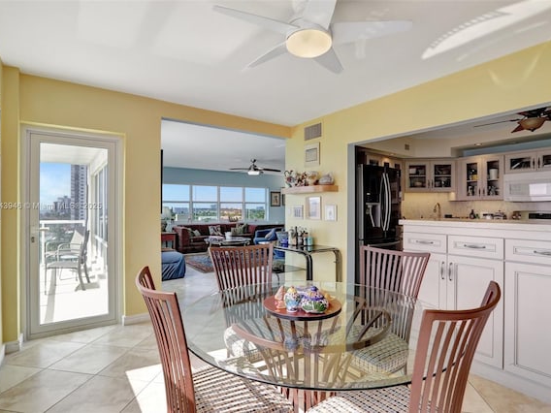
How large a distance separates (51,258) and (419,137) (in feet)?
18.2

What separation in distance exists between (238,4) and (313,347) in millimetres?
1971

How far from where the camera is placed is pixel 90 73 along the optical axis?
300 centimetres

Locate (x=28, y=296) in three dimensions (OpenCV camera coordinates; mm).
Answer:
(-2384, 869, 3193)

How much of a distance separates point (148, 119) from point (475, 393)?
3955 mm

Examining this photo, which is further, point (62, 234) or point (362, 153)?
point (362, 153)

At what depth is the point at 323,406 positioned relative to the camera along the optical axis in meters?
1.38

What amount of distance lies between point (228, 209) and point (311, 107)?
7.38m

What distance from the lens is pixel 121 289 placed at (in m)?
3.58

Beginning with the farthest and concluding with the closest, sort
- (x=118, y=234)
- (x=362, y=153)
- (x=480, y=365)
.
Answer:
(x=362, y=153) → (x=118, y=234) → (x=480, y=365)

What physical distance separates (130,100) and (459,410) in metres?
3.82

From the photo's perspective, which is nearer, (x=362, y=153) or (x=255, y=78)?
(x=255, y=78)

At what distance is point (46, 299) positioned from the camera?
10.9 ft

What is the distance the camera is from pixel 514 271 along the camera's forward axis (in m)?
2.29

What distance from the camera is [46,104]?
315 centimetres

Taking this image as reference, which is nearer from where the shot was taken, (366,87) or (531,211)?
(366,87)

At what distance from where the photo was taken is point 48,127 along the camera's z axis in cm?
324

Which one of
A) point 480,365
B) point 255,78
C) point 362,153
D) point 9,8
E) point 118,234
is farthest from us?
point 362,153

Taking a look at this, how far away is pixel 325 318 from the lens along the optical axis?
1.68m

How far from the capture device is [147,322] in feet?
11.9

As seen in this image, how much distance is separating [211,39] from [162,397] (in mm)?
2539

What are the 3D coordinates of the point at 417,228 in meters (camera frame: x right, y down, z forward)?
(1.35, 0.21, 2.99)

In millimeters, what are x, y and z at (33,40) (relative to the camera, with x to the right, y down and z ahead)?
(-1790, -1233, 2444)
